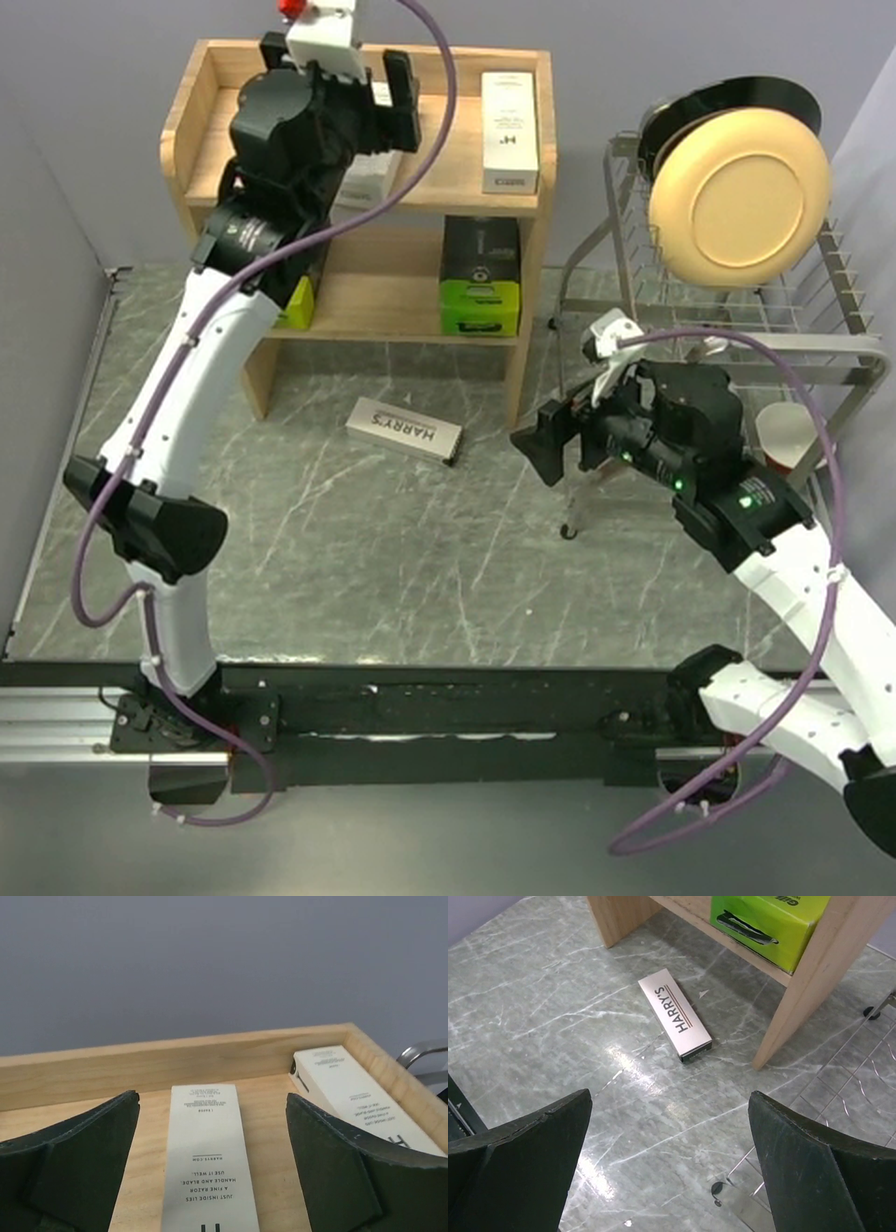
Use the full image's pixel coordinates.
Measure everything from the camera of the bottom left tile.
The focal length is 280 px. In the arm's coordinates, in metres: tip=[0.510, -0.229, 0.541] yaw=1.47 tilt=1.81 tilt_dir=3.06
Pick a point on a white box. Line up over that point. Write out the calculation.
White box: at (203, 1176)
Where the gripper would land: (209, 1161)
Error right in the image ~ -0.004 m
Error up in the image ~ -0.011 m
Image right, in the arm's axes = (cos(yaw), sin(yaw)) = (cos(1.47), sin(1.47)) = (0.101, 0.995)
Image up, in the arm's axes = (-sin(yaw), cos(yaw)) = (-0.995, 0.101)
Move = error right * image right + error up * image up = -0.004 * (0.101, 0.995) + (-0.011) * (-0.995, 0.101) = (0.011, -0.005) m
New position = tip + move = (0.510, -0.229) + (0.011, -0.005) = (0.521, -0.234) m
Length of the move = sqrt(0.011**2 + (-0.005)**2) = 0.012 m
Lined up before moving (within 0.02 m)? 0.012 < 0.02, so yes
